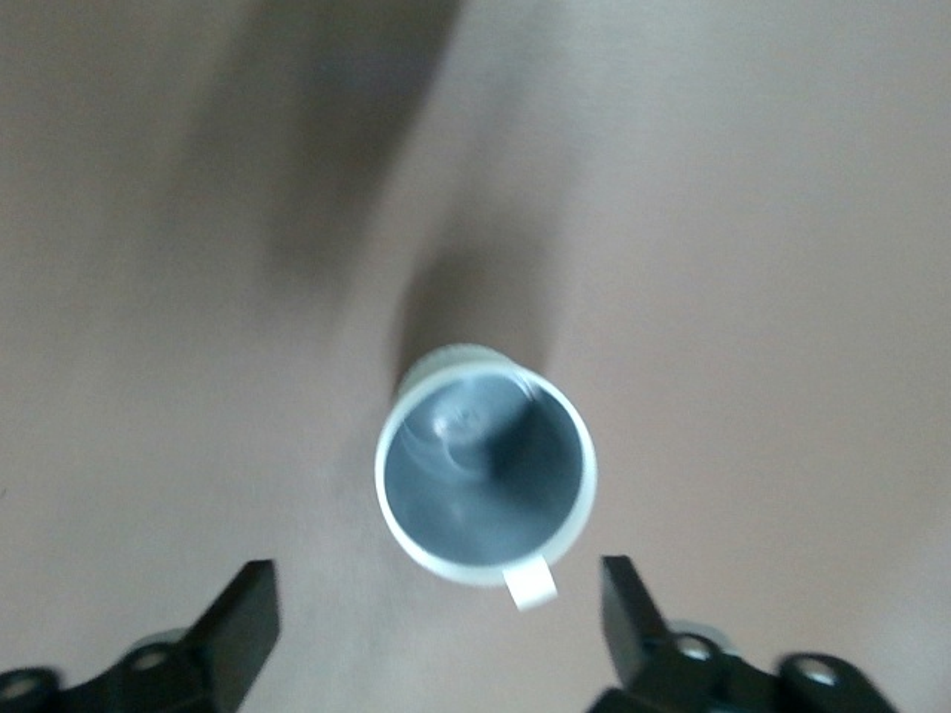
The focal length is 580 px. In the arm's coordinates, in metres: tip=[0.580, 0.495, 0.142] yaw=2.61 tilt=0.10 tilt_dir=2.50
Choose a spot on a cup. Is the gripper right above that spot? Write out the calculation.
Cup: at (486, 468)
Spot straight below the gripper: (430, 454)
Error right in the image ~ 0.027 m
Error up in the image ~ -0.008 m
Image right, in the arm's axes = (cos(yaw), sin(yaw)) = (cos(2.61), sin(2.61)) = (-0.862, 0.507)
Image up, in the arm's axes = (-sin(yaw), cos(yaw)) = (-0.507, -0.862)
Move = error right * image right + error up * image up = 0.027 * (-0.862, 0.507) + (-0.008) * (-0.507, -0.862) = (-0.019, 0.021) m
Target = tip + move = (0.580, 0.495) + (-0.019, 0.021) = (0.561, 0.516) m
Distance to move = sqrt((-0.019)**2 + 0.021**2) = 0.028 m
Lined up (within 0.02 m)? 0.028 >= 0.02, so no
